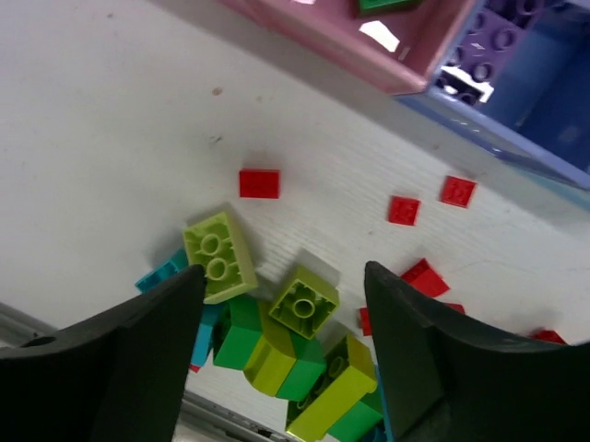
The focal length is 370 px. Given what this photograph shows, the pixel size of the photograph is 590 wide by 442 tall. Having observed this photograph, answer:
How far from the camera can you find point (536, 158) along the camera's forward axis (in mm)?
134

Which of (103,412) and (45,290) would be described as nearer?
(103,412)

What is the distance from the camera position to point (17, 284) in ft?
0.842

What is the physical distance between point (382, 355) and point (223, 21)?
0.604 ft

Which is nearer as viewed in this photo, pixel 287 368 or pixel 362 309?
pixel 287 368

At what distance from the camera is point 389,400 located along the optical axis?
4.25 inches

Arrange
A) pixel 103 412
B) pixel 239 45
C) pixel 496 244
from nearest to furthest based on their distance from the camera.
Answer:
pixel 103 412 < pixel 239 45 < pixel 496 244

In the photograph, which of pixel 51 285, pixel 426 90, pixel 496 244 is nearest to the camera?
pixel 426 90

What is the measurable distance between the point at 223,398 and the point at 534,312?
8.91 inches

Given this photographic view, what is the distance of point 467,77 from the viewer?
0.174m

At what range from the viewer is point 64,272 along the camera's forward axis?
0.822 feet

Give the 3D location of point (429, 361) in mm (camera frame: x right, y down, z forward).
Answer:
(27, 29, 75)

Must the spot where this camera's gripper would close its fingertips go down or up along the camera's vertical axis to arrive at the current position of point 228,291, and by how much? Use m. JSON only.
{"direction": "down", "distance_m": 0.019}

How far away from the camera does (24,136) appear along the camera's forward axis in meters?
0.223

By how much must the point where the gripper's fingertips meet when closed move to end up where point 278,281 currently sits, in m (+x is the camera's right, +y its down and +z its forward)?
(-0.007, 0.019, 0.091)

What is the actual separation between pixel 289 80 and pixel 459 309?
176 millimetres

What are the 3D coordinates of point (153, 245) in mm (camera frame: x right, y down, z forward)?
(-94, 14, 240)

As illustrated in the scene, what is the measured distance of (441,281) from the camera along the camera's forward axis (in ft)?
0.714

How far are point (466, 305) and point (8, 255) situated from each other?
0.313 m

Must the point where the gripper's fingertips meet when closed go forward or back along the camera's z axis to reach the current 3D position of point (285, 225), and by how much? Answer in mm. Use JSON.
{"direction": "forward", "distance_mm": 80}

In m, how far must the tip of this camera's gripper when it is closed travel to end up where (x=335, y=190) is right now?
0.086

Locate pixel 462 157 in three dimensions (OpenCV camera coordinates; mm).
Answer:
(95, -38, 209)

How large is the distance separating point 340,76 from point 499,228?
0.430ft

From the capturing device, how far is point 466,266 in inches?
9.00

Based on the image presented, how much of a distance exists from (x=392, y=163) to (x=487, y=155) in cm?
5.4

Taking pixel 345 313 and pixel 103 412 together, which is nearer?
pixel 103 412

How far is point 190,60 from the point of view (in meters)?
0.203
